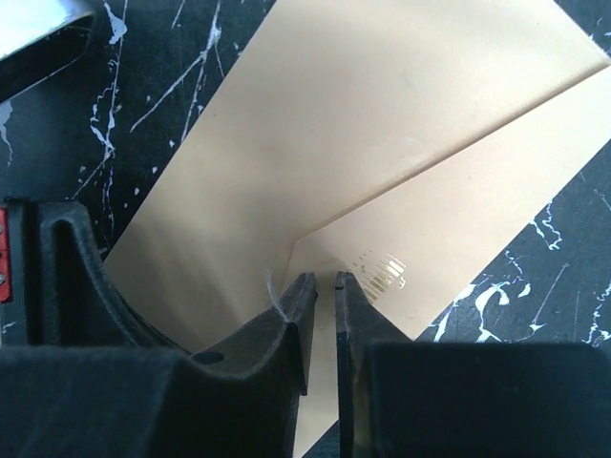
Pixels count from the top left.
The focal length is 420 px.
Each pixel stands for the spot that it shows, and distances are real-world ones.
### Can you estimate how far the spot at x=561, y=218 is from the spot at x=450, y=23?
77 millimeters

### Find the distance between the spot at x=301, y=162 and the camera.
140 millimeters

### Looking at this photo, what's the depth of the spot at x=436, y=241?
144 millimeters

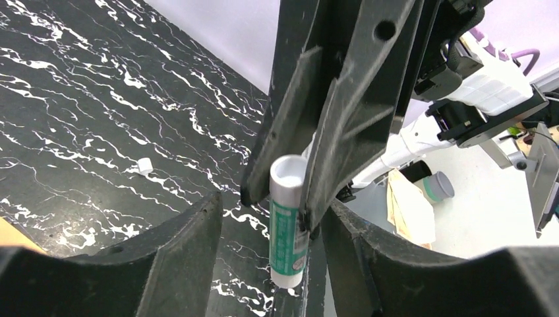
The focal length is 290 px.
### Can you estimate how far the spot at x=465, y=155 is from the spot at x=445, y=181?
377 millimeters

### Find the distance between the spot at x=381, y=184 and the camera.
973 millimeters

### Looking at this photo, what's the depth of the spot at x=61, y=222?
375 millimeters

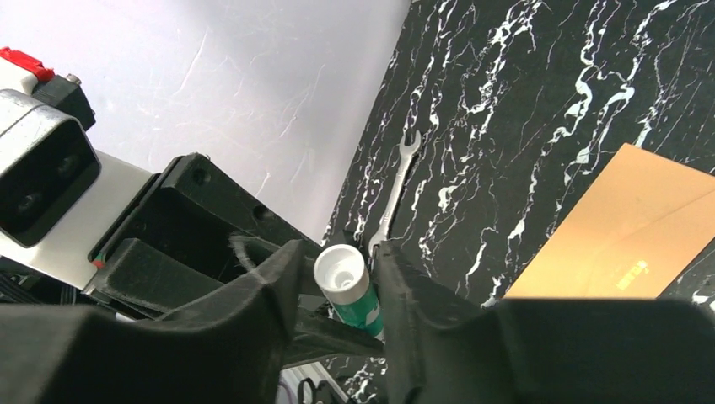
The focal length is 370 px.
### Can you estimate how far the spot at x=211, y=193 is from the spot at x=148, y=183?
30 millimeters

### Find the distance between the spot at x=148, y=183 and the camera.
169 millimeters

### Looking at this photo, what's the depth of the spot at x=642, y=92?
382 millimeters

